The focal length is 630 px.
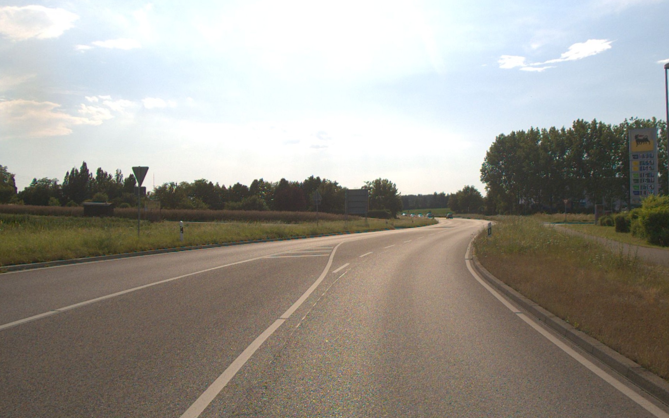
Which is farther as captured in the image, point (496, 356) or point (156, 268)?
point (156, 268)

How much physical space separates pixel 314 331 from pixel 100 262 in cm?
1236

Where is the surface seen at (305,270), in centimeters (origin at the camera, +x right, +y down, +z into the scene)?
(-78, 156, 1671)

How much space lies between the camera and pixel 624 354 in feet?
21.2

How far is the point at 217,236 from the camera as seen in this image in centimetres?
2941

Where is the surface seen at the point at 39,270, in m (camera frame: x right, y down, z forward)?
(-7.35, 1.45, 15.89)

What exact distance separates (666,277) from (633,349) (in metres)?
7.81

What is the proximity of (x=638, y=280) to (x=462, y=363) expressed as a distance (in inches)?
318

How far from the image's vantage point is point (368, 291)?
1236cm

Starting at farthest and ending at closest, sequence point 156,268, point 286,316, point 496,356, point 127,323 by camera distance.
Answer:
point 156,268, point 286,316, point 127,323, point 496,356

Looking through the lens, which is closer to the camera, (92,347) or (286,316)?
(92,347)

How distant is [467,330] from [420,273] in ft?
24.9

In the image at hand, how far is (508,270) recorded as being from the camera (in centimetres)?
1411

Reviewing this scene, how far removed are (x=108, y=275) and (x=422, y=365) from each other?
1036 cm

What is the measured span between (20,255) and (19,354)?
35.3 feet

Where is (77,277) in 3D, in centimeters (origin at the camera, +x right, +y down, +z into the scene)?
(-573, 146, 1417)

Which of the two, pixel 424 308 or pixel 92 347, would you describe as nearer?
pixel 92 347

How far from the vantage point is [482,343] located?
753cm

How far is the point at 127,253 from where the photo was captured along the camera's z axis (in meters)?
21.2

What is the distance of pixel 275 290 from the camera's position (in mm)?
12391

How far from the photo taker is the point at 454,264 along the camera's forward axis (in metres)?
19.2

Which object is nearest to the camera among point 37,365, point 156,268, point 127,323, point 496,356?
point 37,365

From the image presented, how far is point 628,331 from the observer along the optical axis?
720cm
